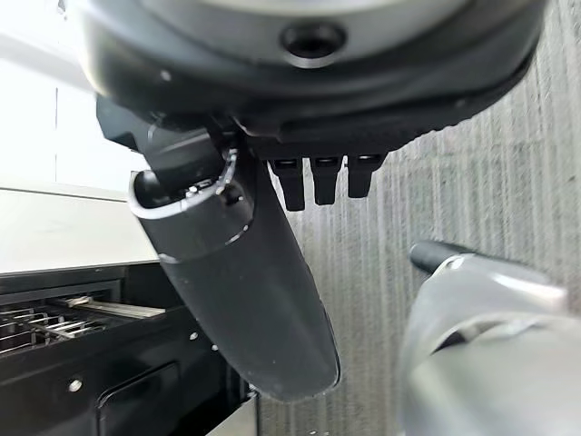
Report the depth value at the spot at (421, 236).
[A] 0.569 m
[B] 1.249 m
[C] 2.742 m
A
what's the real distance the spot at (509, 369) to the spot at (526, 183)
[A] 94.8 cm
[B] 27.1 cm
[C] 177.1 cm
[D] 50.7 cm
D
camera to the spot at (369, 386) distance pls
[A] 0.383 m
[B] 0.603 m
B
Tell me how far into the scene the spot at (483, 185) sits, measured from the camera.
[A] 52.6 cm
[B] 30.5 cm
A
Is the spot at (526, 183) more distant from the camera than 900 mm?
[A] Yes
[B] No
B
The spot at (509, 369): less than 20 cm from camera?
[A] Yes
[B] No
A
